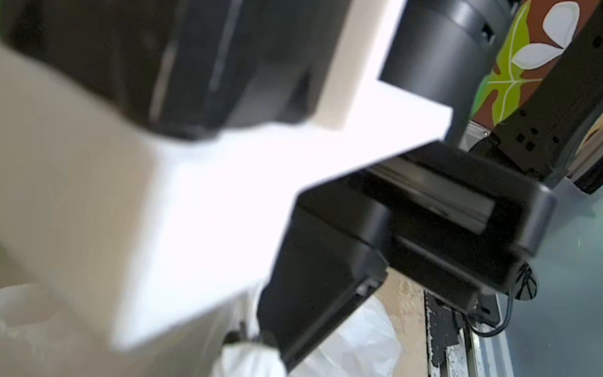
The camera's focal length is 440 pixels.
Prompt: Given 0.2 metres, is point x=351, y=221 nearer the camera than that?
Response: Yes.

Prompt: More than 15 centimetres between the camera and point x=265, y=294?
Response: No.

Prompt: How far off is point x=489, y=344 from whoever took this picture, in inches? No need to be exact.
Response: ~20 inches.

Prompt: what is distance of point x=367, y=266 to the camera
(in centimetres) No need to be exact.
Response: ~11 centimetres.

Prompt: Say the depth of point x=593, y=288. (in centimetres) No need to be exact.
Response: ~63 centimetres.

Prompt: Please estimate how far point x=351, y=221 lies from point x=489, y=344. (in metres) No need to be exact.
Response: ~0.45 metres.

